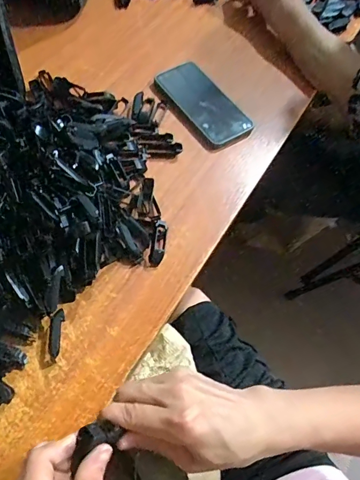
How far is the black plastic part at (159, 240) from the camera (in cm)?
47.4
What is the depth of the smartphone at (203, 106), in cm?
59.0
